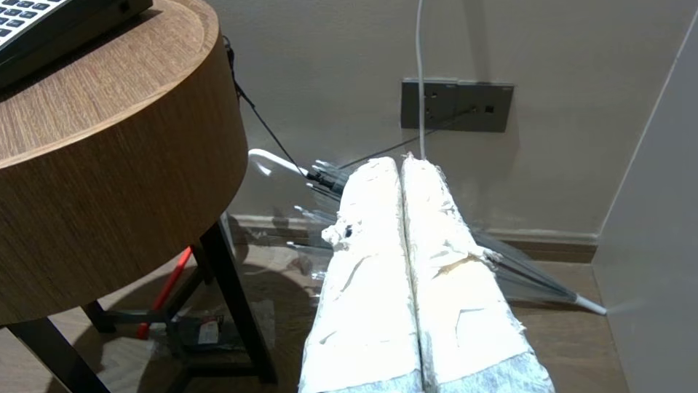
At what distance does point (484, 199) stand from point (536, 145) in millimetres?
154

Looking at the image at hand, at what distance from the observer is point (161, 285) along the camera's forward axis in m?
0.965

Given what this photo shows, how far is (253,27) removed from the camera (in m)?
0.712

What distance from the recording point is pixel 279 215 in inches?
40.15

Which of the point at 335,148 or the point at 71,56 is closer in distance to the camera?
the point at 71,56

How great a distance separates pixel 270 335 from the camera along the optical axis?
2.903 feet

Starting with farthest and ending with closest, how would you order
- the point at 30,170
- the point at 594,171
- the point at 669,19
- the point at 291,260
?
the point at 291,260, the point at 594,171, the point at 669,19, the point at 30,170

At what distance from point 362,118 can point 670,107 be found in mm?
470

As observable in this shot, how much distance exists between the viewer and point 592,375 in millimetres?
801

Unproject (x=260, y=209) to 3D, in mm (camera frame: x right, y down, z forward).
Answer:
(-189, 28, 1012)

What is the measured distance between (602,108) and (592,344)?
431mm

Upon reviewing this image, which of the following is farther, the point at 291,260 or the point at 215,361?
the point at 291,260

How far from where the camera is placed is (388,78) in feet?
2.439

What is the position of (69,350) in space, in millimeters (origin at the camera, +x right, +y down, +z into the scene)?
(-316, 174, 526)

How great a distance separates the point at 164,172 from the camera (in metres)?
0.404

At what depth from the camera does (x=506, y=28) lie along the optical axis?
0.664 m

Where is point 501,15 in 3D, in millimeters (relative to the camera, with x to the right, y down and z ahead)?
(215, -255, 652)

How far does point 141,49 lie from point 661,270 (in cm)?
75.0

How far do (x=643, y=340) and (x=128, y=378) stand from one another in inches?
34.84

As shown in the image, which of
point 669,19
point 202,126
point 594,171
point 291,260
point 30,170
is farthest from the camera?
point 291,260

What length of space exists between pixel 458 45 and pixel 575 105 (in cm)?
21.7

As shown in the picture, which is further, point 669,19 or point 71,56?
point 669,19

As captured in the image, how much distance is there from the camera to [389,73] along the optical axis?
737 mm
